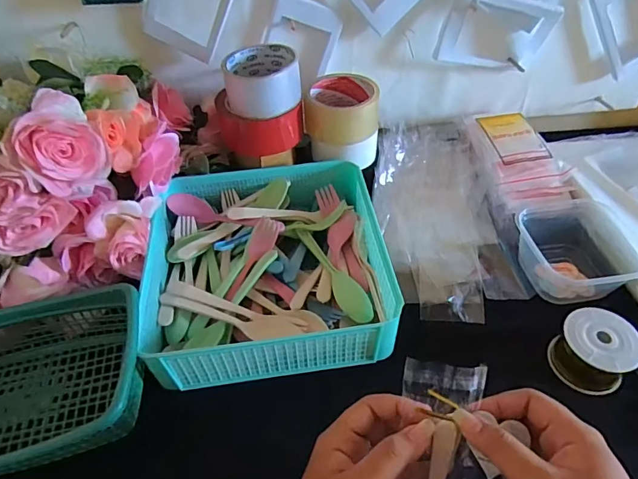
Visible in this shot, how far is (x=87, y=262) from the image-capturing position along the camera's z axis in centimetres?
48.3

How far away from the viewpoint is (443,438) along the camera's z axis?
30.5 centimetres

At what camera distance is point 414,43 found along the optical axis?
0.589m

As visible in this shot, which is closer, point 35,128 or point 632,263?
point 35,128

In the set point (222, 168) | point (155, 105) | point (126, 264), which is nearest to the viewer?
point (126, 264)

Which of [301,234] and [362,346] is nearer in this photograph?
[362,346]

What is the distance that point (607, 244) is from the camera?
1.730ft

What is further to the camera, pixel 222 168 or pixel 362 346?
pixel 222 168

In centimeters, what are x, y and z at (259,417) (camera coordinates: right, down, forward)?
(-8.4, 25.5, 63.4)

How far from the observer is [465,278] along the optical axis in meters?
0.516

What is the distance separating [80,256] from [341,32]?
1.373ft

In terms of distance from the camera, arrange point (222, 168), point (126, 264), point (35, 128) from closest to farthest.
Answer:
point (35, 128) → point (126, 264) → point (222, 168)

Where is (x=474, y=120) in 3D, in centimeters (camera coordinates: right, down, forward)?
(22.5, -17.2, 63.8)

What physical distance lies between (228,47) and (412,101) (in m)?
0.271

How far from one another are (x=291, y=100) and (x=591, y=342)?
404 millimetres

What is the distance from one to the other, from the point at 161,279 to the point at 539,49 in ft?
1.889

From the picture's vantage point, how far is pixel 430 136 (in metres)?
0.651

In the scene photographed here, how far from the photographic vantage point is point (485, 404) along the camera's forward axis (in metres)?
0.309

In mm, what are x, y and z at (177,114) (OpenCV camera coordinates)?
(-175, -153, 548)

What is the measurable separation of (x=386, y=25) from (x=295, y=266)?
33.0 centimetres

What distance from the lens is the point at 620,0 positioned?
22.61 inches

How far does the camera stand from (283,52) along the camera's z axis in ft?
1.749

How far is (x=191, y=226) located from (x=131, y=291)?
0.131 metres
